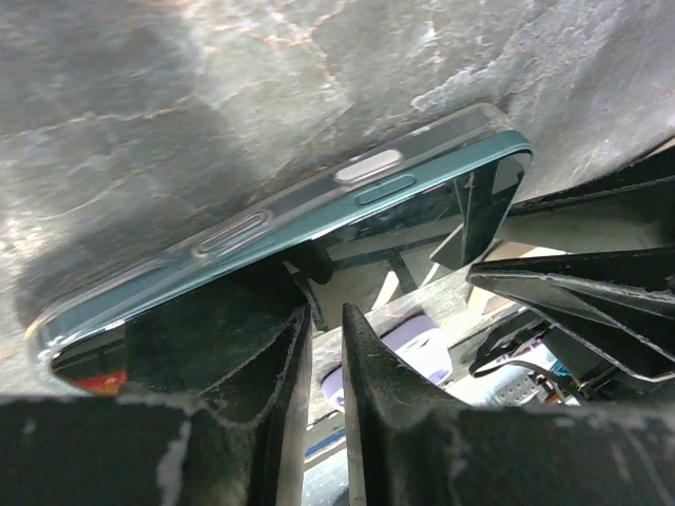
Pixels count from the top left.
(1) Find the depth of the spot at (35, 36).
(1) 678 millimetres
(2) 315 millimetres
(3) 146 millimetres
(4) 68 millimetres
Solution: (4)
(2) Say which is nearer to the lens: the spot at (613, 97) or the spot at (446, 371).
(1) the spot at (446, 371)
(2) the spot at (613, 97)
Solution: (2)
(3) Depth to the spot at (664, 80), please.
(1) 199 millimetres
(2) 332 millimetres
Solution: (1)
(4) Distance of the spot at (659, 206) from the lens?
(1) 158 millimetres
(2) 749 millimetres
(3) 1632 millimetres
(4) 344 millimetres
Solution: (1)
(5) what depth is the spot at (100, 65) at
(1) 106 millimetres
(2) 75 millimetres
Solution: (2)
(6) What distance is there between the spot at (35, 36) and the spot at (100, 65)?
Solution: 10 millimetres
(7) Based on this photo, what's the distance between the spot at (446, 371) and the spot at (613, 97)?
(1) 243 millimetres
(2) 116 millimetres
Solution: (1)
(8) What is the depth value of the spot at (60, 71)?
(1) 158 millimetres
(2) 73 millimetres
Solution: (2)
